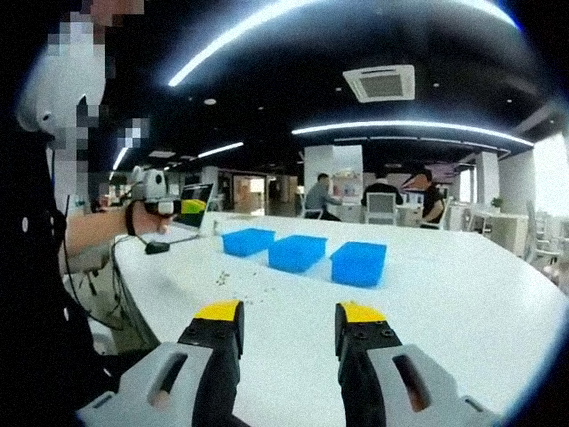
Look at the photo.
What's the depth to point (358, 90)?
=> About 2080mm.
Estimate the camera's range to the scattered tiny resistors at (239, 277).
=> About 407mm.
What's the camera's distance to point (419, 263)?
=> About 443mm.
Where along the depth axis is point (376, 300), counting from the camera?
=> About 297mm.
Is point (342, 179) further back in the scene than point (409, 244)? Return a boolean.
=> True
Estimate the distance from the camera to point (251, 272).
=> About 439mm.
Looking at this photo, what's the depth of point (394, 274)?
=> About 397mm.
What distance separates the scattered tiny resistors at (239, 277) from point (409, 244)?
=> About 640mm.
